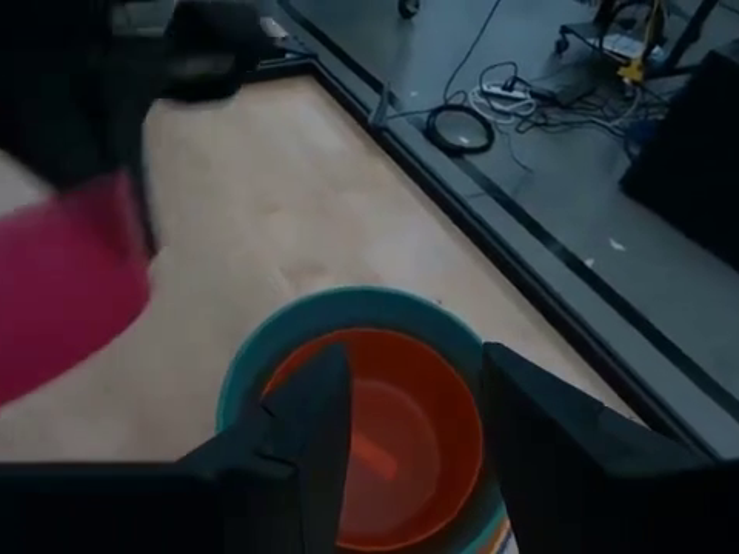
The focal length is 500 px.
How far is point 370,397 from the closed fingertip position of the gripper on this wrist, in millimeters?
204

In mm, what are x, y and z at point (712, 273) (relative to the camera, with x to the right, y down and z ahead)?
(1187, -13, 1744)

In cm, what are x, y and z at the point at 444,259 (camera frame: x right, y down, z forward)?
(8.1, -1.9, 54.7)

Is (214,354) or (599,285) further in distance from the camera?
(599,285)

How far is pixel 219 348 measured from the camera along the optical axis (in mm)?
429

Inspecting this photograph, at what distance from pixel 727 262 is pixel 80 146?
82.80 inches

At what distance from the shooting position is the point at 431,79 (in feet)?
7.87

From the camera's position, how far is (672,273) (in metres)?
1.71

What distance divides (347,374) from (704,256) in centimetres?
208.3

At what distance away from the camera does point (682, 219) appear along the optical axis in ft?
6.05

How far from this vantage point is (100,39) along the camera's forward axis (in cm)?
18.6

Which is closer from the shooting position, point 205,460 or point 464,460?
point 205,460

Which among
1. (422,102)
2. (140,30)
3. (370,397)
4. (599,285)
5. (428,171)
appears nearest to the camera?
(140,30)

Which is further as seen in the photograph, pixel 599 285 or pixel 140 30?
pixel 599 285

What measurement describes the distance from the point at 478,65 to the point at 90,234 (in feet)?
8.79

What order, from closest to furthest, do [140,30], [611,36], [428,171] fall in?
[140,30] < [428,171] < [611,36]

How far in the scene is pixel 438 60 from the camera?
2547 mm

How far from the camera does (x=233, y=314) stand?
0.45 meters

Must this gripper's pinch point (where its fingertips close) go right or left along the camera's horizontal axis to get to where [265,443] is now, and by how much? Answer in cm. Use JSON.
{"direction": "left", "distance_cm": 2.3}

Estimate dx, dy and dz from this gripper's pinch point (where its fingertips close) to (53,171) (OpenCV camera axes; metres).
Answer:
(-0.127, -0.058, 0.075)

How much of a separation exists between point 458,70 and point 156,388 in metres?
2.46

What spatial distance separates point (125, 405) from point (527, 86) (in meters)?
2.50

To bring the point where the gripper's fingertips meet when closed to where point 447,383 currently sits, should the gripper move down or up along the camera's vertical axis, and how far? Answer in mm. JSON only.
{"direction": "down", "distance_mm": 43}

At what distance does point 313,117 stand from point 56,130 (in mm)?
533

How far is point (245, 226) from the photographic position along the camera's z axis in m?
0.53

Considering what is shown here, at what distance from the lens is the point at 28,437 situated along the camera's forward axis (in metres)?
0.35

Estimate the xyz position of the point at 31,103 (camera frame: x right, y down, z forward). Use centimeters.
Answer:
(-11.9, -6.1, 17.4)
